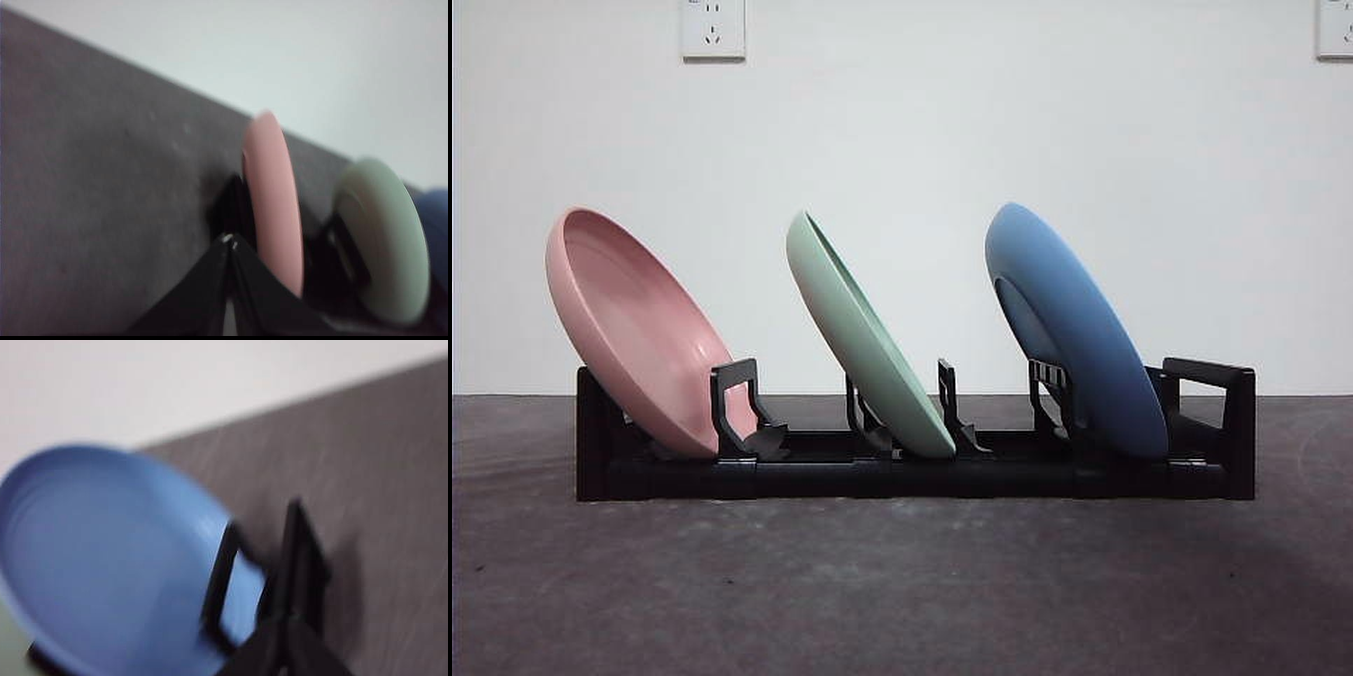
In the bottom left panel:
Is the blue plate near (114,566) beyond where the jaws end up after a 300 mm advance along their pointing direction?
Answer: No
sideways move needed to align with the blue plate near (114,566) in millimetres?
Answer: Probably 115 mm left.
